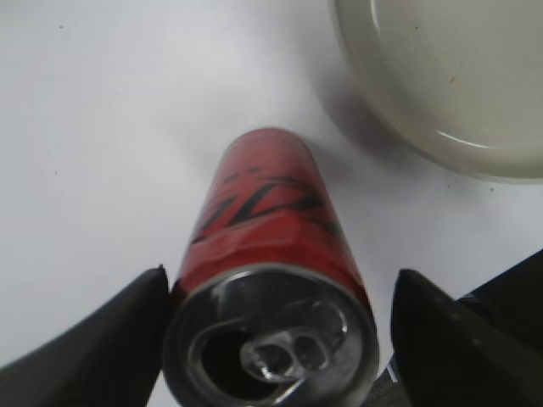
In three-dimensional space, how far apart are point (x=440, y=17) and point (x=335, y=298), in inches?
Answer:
About 6.5 inches
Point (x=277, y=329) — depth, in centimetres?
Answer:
About 9.6 centimetres
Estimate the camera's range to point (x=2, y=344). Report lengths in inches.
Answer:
About 11.6 inches
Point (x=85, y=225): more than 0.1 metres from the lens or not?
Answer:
Yes
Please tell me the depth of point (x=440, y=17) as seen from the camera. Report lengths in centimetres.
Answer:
About 20.2 centimetres
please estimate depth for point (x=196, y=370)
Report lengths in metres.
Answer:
About 0.102 metres
